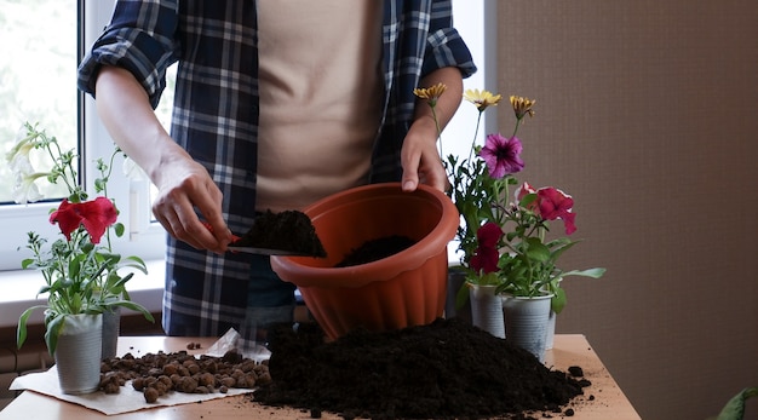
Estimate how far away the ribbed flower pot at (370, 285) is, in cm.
122.8
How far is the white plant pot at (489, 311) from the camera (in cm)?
137.3
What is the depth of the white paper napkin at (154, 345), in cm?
117.4
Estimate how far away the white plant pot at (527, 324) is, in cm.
131.0
